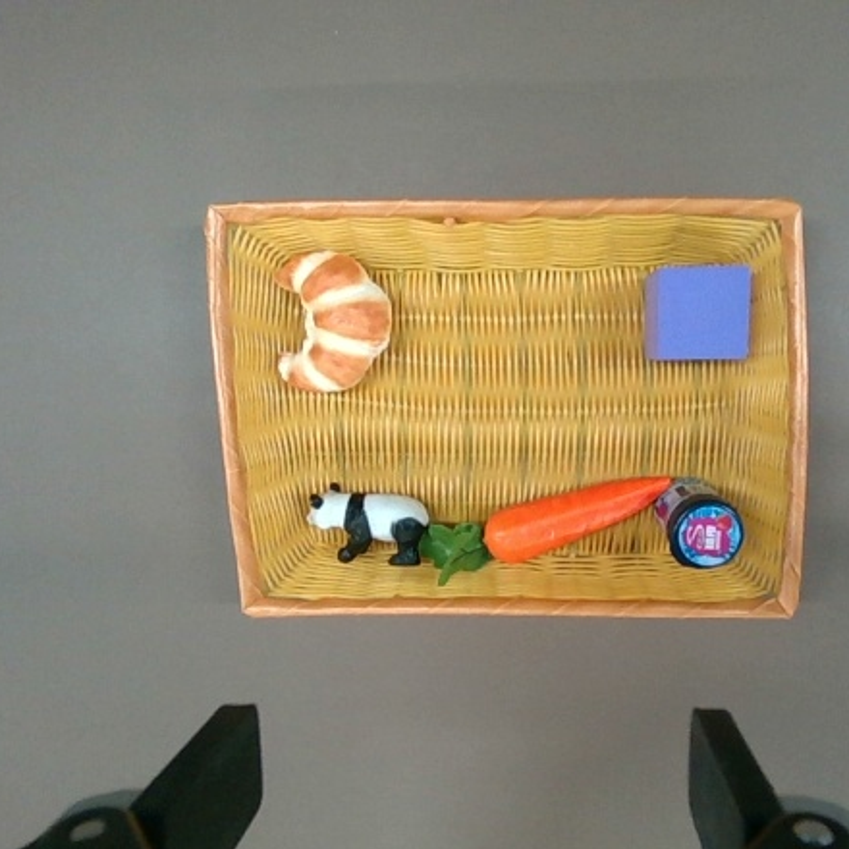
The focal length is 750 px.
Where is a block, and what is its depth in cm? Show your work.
Location: (697, 307)
Endpoints: (698, 267), (698, 359)
Apparent size = 359 − 267 = 92 px
Physical size ≈ 6.0 cm
Distance = focal length × physical size / apparent size = 750 × 6.0 / 92 = 48.9 cm
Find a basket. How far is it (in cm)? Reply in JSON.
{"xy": [512, 390], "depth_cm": 56.3}
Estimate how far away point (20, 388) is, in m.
0.572
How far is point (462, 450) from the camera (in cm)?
56.9
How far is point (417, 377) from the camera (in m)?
0.562
